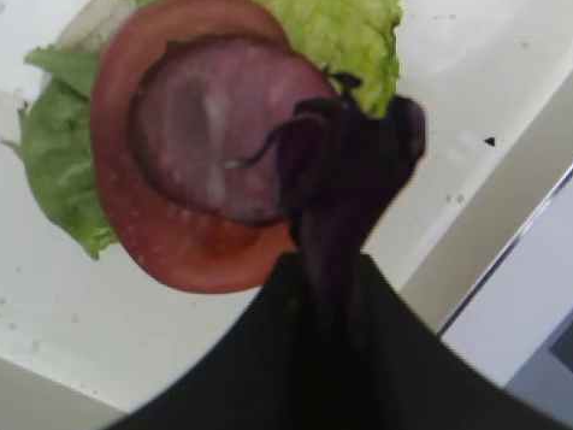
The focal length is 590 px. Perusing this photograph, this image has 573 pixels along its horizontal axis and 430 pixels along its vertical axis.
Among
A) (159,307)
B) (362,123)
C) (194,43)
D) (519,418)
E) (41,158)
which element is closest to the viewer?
(519,418)

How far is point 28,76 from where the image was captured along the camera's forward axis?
0.635 feet

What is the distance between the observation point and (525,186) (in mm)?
202

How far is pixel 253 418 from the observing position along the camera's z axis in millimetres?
66

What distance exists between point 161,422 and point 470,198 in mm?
177

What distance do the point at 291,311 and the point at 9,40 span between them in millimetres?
147

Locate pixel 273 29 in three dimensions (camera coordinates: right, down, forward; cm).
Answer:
(-0.4, -5.3, 16.6)

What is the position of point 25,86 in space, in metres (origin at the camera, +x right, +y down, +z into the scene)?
(-0.084, -0.042, 0.195)

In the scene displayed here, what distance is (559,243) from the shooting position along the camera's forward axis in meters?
0.232

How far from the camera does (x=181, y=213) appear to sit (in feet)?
0.580

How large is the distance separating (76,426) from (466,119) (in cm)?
18.5

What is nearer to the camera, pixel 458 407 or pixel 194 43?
pixel 458 407

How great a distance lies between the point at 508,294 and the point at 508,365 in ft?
0.120

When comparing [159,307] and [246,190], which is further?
[159,307]

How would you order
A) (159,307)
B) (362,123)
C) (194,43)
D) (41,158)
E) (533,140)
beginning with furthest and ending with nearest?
(159,307) → (533,140) → (41,158) → (194,43) → (362,123)

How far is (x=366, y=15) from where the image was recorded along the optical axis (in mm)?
169

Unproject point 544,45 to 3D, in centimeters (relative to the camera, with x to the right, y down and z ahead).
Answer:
(9.0, -5.9, 19.7)

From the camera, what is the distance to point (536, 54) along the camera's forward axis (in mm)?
199

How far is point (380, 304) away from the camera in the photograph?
9.4 cm

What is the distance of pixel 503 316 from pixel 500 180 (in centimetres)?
6.5

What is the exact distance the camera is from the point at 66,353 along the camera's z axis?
238mm

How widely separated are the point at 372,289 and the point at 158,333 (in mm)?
154

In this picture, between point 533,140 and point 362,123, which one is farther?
point 533,140
